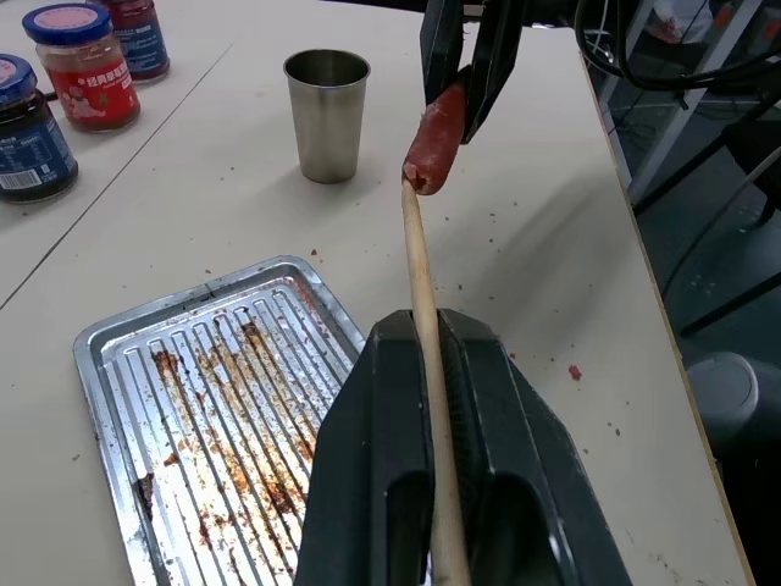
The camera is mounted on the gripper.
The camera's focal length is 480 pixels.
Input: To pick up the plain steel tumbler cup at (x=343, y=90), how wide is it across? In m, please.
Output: 0.050 metres
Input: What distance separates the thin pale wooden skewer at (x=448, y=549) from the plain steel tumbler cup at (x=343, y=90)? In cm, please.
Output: 31.8 centimetres
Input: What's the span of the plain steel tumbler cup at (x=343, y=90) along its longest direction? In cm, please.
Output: 9.7 centimetres
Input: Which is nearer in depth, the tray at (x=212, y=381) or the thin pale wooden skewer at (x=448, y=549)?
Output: The thin pale wooden skewer
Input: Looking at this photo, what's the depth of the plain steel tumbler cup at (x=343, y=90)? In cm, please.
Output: 32.7 centimetres
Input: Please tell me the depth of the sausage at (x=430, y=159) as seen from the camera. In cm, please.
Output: 13.8 centimetres
